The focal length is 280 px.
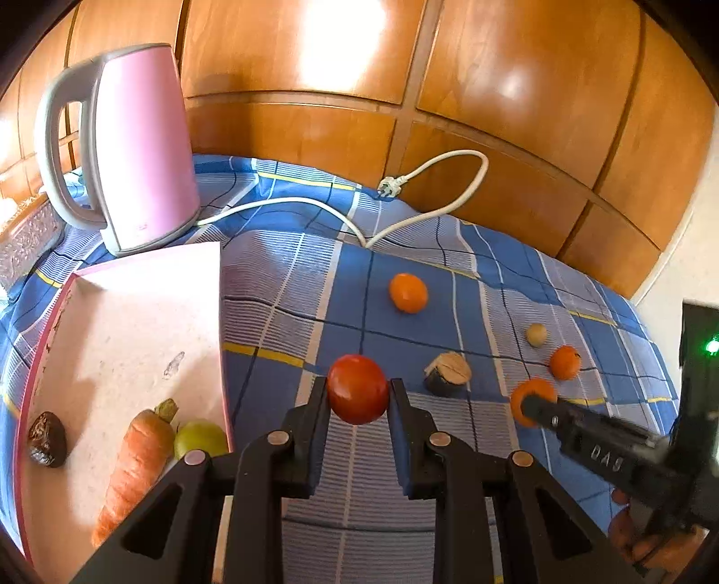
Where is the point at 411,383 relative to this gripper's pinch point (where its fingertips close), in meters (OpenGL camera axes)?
(0.043, -0.020, -0.078)

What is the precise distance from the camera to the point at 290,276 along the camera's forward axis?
0.260m

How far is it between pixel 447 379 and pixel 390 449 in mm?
65

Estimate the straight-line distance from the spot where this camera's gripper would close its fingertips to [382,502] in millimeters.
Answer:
83

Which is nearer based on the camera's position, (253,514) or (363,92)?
(253,514)

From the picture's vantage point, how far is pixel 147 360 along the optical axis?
0.540ft

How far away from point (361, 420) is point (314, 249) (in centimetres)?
21.1

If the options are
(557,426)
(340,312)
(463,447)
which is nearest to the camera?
(463,447)

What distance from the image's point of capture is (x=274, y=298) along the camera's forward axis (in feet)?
0.769

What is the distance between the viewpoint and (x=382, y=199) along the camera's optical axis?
398 millimetres

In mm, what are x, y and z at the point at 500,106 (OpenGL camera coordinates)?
(215, 309, -282)

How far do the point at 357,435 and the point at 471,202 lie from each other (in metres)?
0.406

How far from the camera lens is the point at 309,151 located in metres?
0.369

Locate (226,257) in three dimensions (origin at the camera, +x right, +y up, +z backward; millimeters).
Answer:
(-135, 58, -260)

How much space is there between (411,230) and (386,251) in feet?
0.212

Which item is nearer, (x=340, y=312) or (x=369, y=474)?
(x=369, y=474)

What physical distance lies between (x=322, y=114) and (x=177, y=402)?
400mm

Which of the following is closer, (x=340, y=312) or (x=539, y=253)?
(x=340, y=312)

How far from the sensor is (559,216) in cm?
39.5

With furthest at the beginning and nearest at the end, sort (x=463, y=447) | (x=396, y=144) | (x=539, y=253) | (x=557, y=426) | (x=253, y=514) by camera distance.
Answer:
(x=539, y=253) > (x=396, y=144) > (x=557, y=426) > (x=463, y=447) > (x=253, y=514)

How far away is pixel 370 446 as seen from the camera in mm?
166

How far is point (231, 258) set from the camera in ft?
0.853

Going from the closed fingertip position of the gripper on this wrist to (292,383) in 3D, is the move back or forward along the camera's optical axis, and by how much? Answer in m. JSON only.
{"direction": "forward", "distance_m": 0.054}

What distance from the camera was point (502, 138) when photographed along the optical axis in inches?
12.63

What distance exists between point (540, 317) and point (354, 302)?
0.806 feet

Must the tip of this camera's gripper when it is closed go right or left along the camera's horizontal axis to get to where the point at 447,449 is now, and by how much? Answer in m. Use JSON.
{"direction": "right", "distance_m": 0.027}

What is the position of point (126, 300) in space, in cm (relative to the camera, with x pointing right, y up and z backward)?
(-22.0, 1.2, -19.5)
